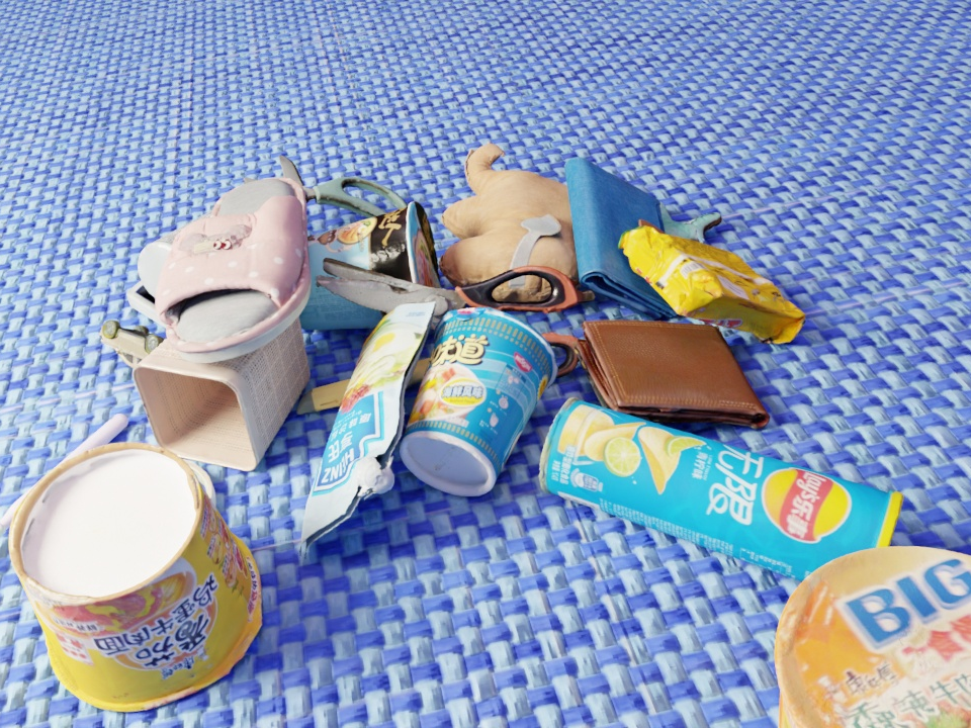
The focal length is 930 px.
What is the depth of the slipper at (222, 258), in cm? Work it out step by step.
Edges: (242, 184), (242, 355)
Physical size across the line of sight ≈ 13.5 cm
Apparent size = 355 - 184 = 171 px
Distance from the camera = focal length · physical size / apparent size = 930 · 13.5 / 171 = 73.4 cm
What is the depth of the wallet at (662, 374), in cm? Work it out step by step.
Edges: (583, 322), (766, 424)
Physical size across the line of sight ≈ 15.6 cm
Apparent size = √((766 - 583)² + (424 - 322)²) = 210 px
Distance from the camera = focal length · physical size / apparent size = 930 · 15.6 / 210 = 69.1 cm
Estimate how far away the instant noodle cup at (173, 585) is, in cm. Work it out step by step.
Edges: (89, 450), (184, 696)
Physical size across the line of sight ≈ 16.0 cm
Apparent size = √((184 - 89)² + (696 - 450)²) = 264 px
Distance from the camera = focal length · physical size / apparent size = 930 · 16.0 / 264 = 56.4 cm
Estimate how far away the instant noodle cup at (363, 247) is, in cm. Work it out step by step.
Edges: (310, 265), (437, 265)
Physical size across the line of sight ≈ 10.8 cm
Apparent size = 437 - 310 = 127 px
Distance from the camera = focal length · physical size / apparent size = 930 · 10.8 / 127 = 79.1 cm
